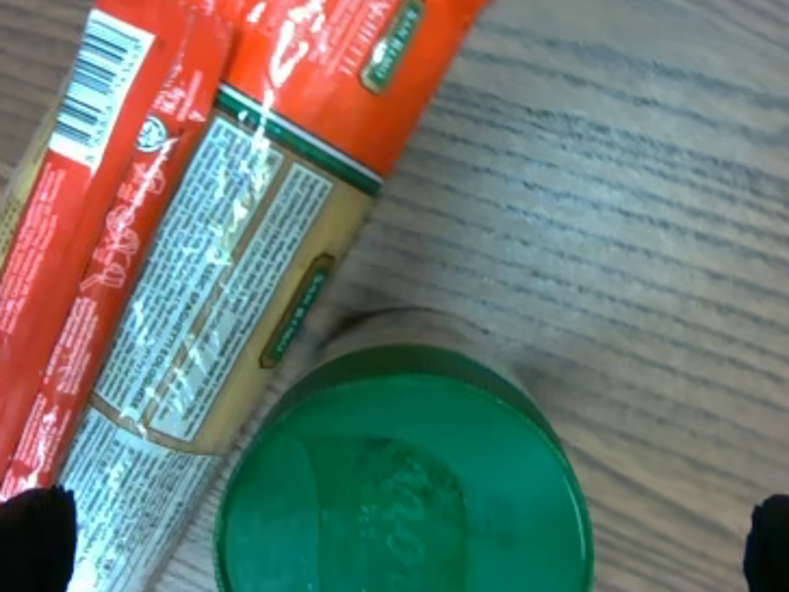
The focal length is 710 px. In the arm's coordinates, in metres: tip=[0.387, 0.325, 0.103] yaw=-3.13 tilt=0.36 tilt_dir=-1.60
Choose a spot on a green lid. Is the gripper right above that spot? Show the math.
Green lid: at (408, 545)
Spot straight below the gripper: (412, 476)
Gap right in the picture ≈ 0.000 m
Gap up in the picture ≈ -0.012 m
Picture right, in the arm's axes = (cos(yaw), sin(yaw)) = (cos(-3.13), sin(-3.13)) = (-1.000, -0.012)
Picture up, in the arm's axes = (-sin(yaw), cos(yaw)) = (0.012, -1.000)
Move = gap right × picture right + gap up × picture up = 0.000 × (-1.000, -0.012) + (-0.012) × (0.012, -1.000) = (0.000, 0.012) m
Goal = tip + move = (0.387, 0.325) + (0.000, 0.012) = (0.387, 0.337) m
Length of the move = √(0.000² + 0.012²) = 0.012 m
Lined up (within 0.02 m)? 0.012 < 0.02, so yes
